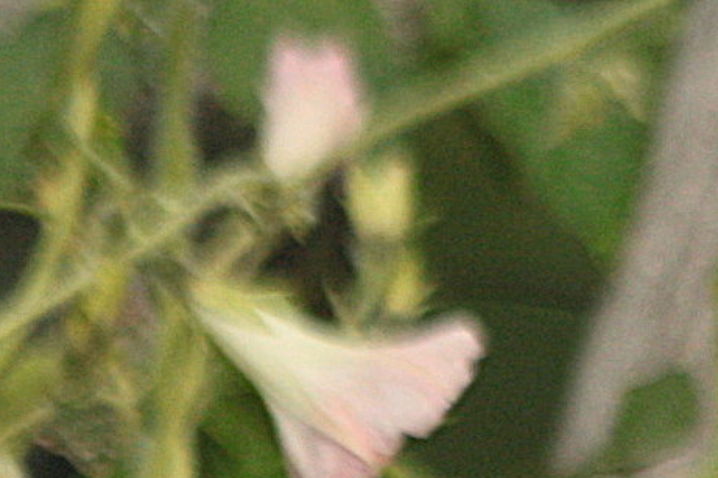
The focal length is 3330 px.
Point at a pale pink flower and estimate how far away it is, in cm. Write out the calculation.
Location: (340, 385)
Edges: (201, 321), (452, 404)
Apparent span = sqrt((452 - 201)^2 + (404 - 321)^2) = 264 px
Real span: about 4.2 cm
Distance from the camera = focal length * real span / apparent span = 3330 * 4.2 / 264 = 53.0 cm
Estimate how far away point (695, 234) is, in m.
0.68
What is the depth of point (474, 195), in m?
0.74
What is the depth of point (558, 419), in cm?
69.8
